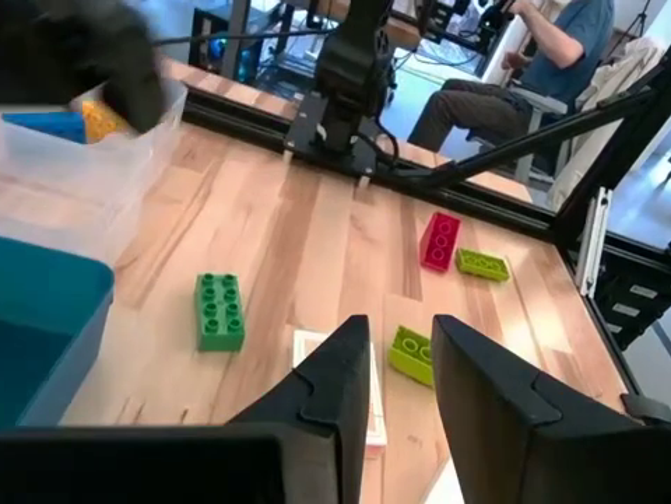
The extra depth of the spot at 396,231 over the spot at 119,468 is 52.0cm.
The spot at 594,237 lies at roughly 59.1cm from the camera.
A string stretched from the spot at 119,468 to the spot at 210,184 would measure 50.1cm.
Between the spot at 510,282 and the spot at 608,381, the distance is 15.2cm.
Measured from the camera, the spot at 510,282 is 54.7cm away.
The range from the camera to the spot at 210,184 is 51.4cm.
